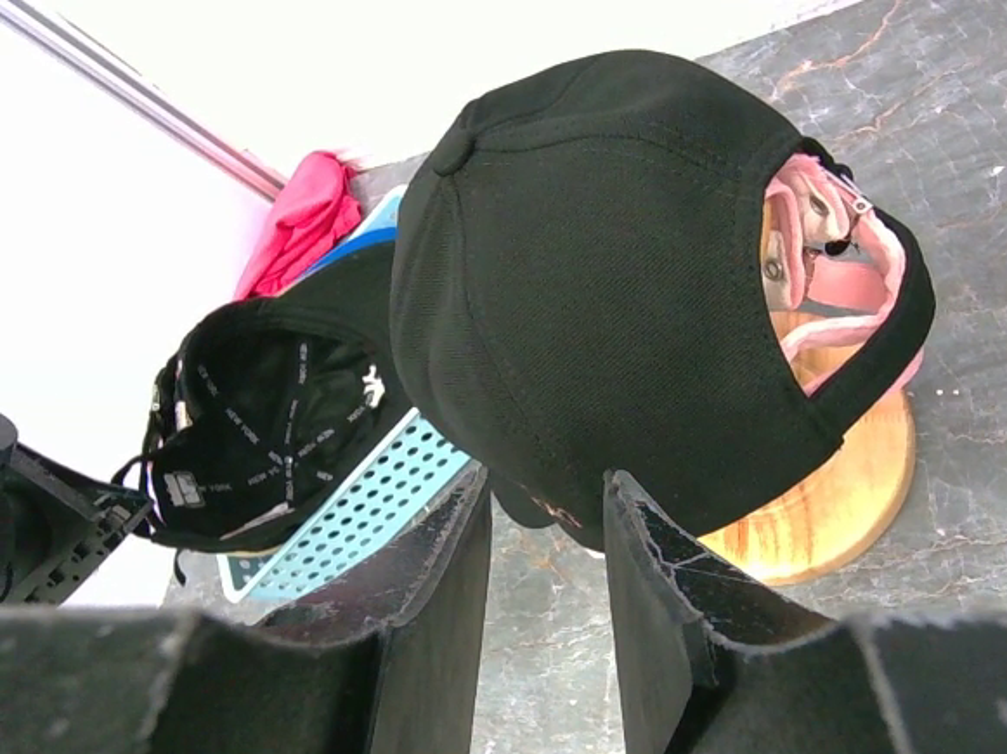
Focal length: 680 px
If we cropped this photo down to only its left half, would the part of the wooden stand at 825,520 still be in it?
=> no
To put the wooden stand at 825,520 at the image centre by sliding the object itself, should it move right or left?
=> left
